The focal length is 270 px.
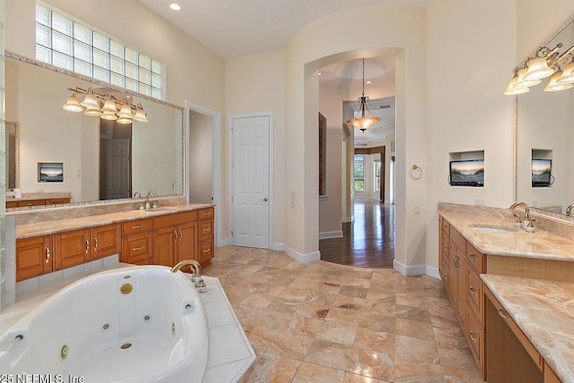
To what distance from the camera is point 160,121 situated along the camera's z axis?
393 cm

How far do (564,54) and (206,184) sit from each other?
5.20 m

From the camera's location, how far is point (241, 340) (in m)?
1.36

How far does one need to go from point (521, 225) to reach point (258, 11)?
3.94 m

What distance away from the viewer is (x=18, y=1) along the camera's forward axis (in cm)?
238

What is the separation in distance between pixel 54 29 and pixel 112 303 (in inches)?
108

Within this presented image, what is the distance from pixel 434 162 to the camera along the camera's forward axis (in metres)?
3.52

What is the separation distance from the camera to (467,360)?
6.35 feet

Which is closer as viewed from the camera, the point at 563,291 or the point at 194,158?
the point at 563,291

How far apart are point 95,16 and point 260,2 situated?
1933mm

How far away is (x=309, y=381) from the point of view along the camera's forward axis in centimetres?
176

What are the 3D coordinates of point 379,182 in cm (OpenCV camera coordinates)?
(485, -49, 1409)

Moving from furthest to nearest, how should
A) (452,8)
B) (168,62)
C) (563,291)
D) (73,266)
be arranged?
(168,62) → (452,8) → (73,266) → (563,291)

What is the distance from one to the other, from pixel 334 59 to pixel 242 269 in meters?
3.36

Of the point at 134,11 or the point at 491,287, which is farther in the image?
the point at 134,11

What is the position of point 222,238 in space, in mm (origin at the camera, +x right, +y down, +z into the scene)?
(-1229, 902, 5180)

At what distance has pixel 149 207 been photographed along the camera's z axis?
11.8 ft

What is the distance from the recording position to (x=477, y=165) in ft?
10.1

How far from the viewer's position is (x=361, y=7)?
3.61 m

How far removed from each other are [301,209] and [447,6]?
3284 millimetres

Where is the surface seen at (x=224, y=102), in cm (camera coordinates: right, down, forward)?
(-120, -172, 521)

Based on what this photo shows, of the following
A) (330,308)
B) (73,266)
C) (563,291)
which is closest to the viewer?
(563,291)

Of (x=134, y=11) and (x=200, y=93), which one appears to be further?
(x=200, y=93)
